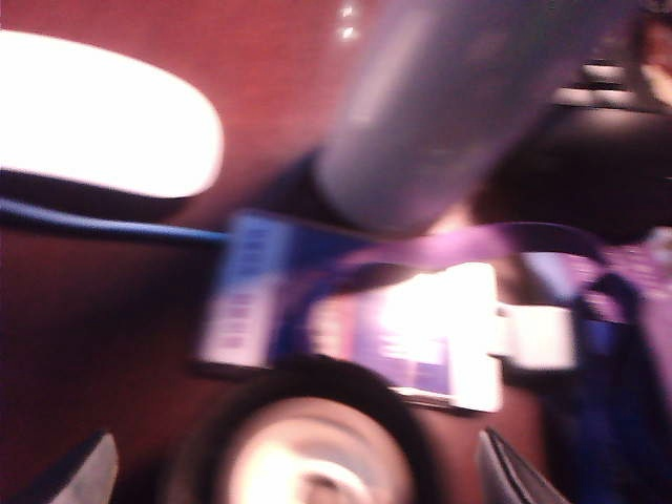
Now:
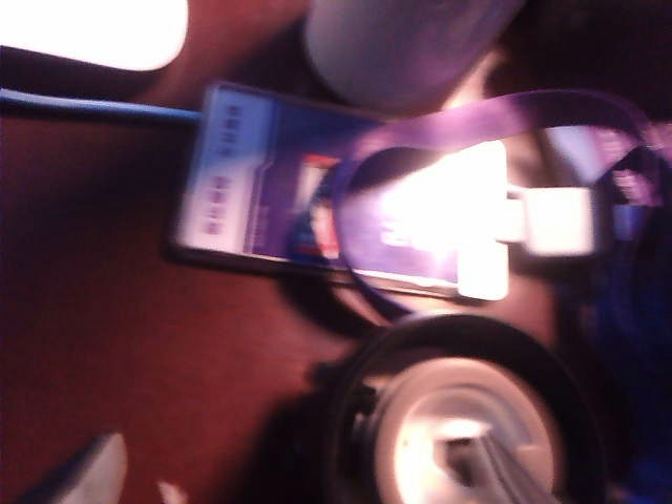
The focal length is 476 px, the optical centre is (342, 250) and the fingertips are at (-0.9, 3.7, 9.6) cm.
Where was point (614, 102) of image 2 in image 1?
[582, 235]
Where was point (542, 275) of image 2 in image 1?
[527, 386]
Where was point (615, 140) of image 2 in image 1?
[583, 262]
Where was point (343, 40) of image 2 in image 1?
[355, 177]
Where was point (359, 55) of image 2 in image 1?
[368, 189]
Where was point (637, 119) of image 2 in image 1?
[602, 250]
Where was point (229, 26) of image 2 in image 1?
[253, 158]
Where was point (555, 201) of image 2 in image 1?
[539, 318]
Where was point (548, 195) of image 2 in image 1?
[531, 313]
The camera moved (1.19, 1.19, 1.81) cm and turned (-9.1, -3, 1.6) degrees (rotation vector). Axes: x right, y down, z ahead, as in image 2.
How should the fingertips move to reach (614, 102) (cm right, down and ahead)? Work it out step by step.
Same point in image 1: (582, 235)
Lens distortion: small
Corrected for the turn = (582, 235) rotated by (9.1, 3, -1.6) degrees = (618, 149)
Shift in y = 149 − 102 = 47 px
Pixels from centre = 149 − 250 = -101 px
Depth = (focal length × move down − pixels from centre × move ahead) ÷ shift = (476 × 1.19 − (-101) × 1.81) ÷ 47 = (566.44 − (-182.81)) ÷ 47 = 749.25 ÷ 47 = 15.9 cm
Right of the camera = (x − centre x) × depth ÷ focal length = (614 − 342) × 15.9 ÷ 476 = 9.1 cm
Down from the camera = (y − centre y) × depth ÷ focal length = (102 − 250) × 15.9 ÷ 476 = -4.9 cm
From the fingertips = (right, down, depth) − fingertips = (9.1, -4.9, 15.9) − (-0.9, 3.7, 9.6) = (10.0, -8.6, 6.3) cm
Between the fingers? no
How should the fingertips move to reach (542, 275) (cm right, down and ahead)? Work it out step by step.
Same point in image 1: (527, 386)
Lens distortion: small
Corrected for the turn = (527, 386) rotated by (9.1, 3, -1.6) degrees = (553, 304)
Shift in y = 304 − 275 = 29 px
Pixels from centre = 304 − 250 = 54 px
Depth = (focal length × move down − pixels from centre × move ahead) ÷ shift = (476 × 1.19 − 54 × 1.81) ÷ 29 = (566.44 − 97.74) ÷ 29 = 468.7 ÷ 29 = 16.2 cm
Right of the camera = (x − centre x) × depth ÷ focal length = (542 − 342) × 16.2 ÷ 476 = 6.8 cm
Down from the camera = (y − centre y) × depth ÷ focal length = (275 − 250) × 16.2 ÷ 476 = 0.9 cm
From the fingertips = (right, down, depth) − fingertips = (6.8, 0.9, 16.2) − (-0.9, 3.7, 9.6) = (7.7, -2.8, 6.6) cm
Between the fingers? no
